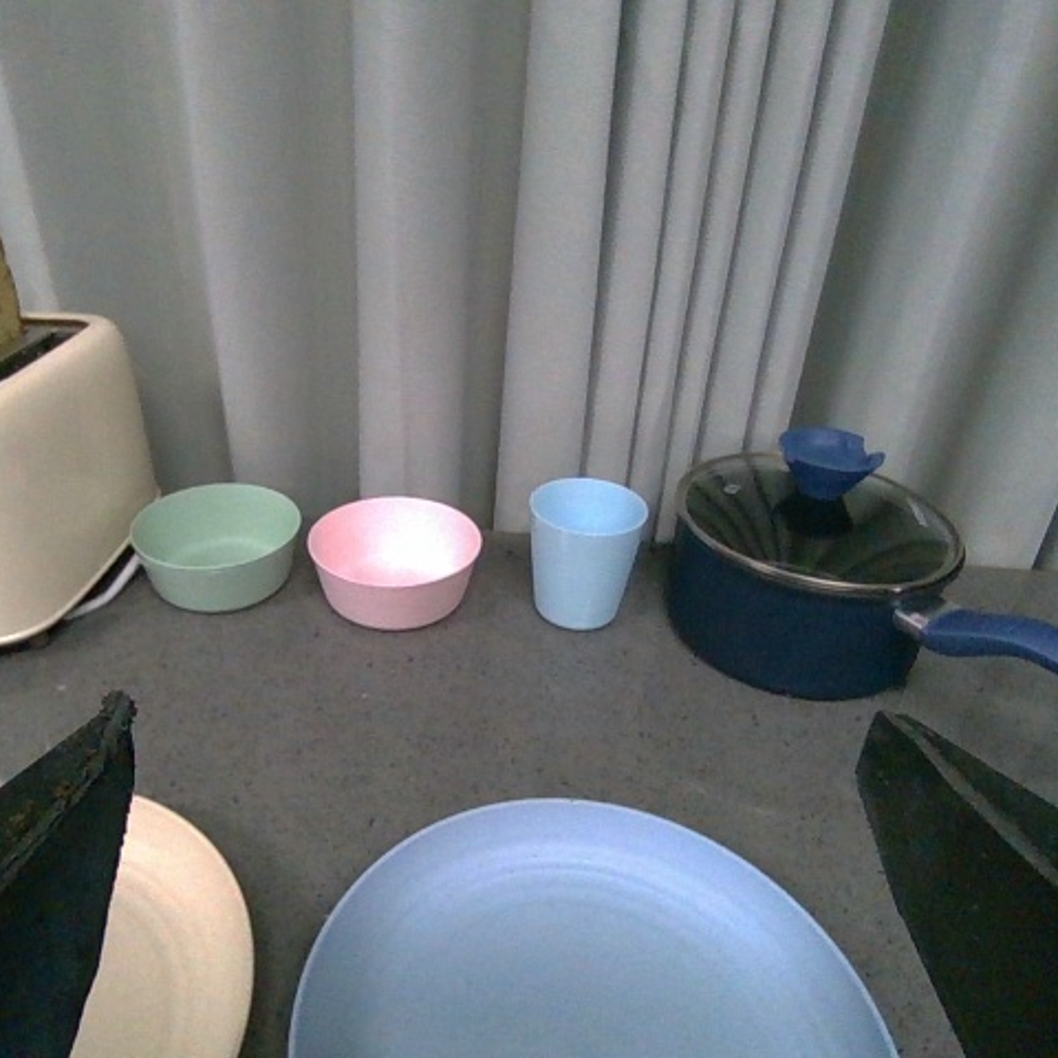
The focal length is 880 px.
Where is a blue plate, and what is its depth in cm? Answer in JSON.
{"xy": [591, 948], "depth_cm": 37.9}
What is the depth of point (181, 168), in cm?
59.6
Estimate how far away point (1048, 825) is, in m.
0.078
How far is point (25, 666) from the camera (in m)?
0.544
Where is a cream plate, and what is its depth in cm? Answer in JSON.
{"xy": [188, 918], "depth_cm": 37.2}
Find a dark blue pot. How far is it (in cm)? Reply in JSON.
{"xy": [812, 576], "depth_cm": 48.7}
